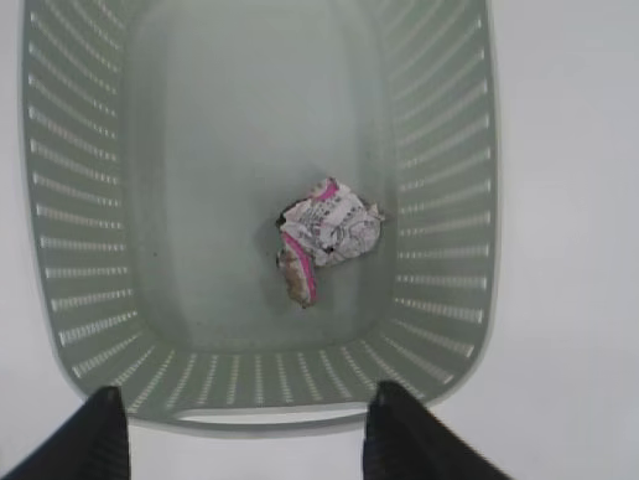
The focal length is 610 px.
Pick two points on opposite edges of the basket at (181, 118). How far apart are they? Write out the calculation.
Actual span ≈ 15.8 cm
Edges: (32, 215), (497, 215)
Span in the image = 497 - 32 = 465 px
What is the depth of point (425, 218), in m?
0.255
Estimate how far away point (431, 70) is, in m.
0.246
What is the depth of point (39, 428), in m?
0.291
